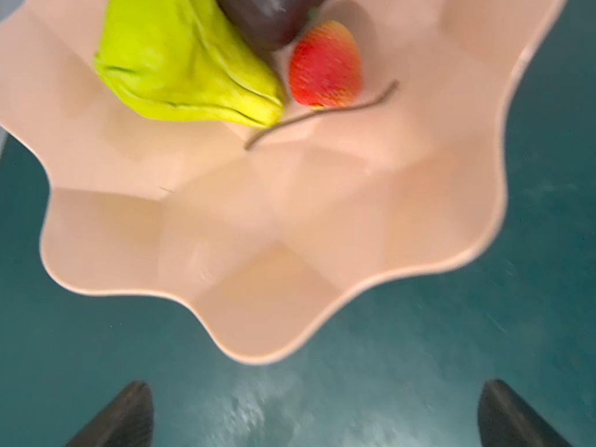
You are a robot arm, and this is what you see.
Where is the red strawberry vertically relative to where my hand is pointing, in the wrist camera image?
Estimate: 0.055 m up.

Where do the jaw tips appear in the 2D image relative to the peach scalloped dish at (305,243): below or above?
The jaw tips appear below the peach scalloped dish at (305,243) in the 2D image.

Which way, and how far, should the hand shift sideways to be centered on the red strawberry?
That's 0.007 m to the right.

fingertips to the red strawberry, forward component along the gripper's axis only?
Estimated 0.125 m.

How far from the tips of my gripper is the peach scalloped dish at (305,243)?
It's 0.100 m.

